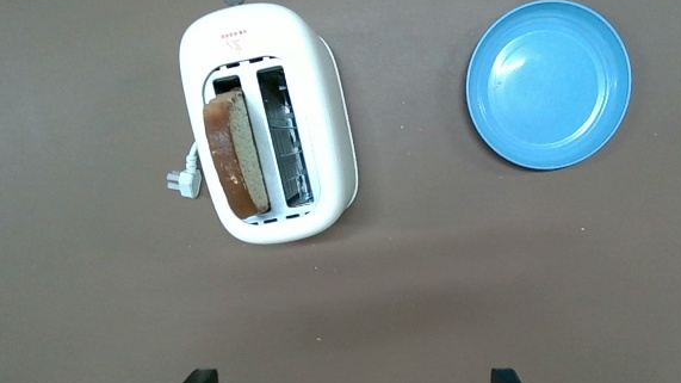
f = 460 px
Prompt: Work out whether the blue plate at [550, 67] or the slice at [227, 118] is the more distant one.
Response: The blue plate.

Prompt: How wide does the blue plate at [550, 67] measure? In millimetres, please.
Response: About 197 millimetres.

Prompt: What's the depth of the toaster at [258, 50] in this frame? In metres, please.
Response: About 0.413 metres.

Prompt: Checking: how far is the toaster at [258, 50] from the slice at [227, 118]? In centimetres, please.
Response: About 8.7 centimetres.

